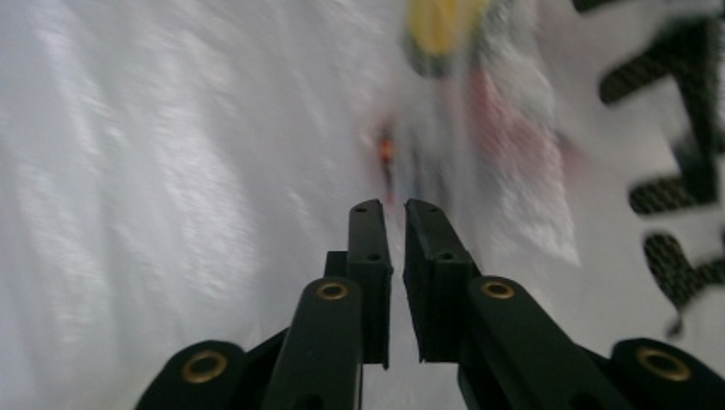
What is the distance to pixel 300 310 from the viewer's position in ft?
0.23

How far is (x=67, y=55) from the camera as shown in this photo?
14.1 cm

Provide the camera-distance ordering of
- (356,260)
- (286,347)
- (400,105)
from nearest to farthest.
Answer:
1. (286,347)
2. (356,260)
3. (400,105)

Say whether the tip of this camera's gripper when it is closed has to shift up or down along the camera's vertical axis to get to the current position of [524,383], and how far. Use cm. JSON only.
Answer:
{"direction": "down", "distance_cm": 1.9}

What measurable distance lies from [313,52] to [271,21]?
23 millimetres

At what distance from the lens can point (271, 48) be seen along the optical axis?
166 millimetres

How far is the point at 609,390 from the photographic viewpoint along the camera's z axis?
5.1cm

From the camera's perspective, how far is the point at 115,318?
123mm

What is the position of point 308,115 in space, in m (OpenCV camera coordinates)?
(-0.023, -0.039, 0.163)

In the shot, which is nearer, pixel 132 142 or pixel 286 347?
pixel 286 347

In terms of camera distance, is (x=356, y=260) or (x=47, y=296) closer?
(x=356, y=260)

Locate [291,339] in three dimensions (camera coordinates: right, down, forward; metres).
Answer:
(-0.012, 0.023, 0.062)

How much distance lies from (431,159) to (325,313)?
131 millimetres

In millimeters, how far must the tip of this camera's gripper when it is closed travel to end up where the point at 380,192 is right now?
58

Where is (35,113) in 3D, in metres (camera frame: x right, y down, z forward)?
(-0.117, -0.033, 0.132)

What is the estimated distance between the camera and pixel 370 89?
182 mm

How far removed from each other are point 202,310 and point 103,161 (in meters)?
0.06

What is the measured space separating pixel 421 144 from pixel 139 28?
13.2 cm

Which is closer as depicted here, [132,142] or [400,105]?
[132,142]

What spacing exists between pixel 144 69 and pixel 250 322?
0.11 metres

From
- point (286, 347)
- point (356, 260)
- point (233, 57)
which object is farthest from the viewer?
point (233, 57)

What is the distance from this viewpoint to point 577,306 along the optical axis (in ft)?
0.64

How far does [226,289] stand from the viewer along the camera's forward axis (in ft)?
0.42

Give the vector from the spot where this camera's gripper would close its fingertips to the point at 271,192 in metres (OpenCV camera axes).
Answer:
(-0.044, -0.011, 0.032)

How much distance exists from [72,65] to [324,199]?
0.11 metres

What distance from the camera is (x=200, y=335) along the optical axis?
0.13 meters

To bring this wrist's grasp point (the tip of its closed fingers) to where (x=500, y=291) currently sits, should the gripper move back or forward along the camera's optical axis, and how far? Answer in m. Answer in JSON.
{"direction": "back", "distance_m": 0.036}
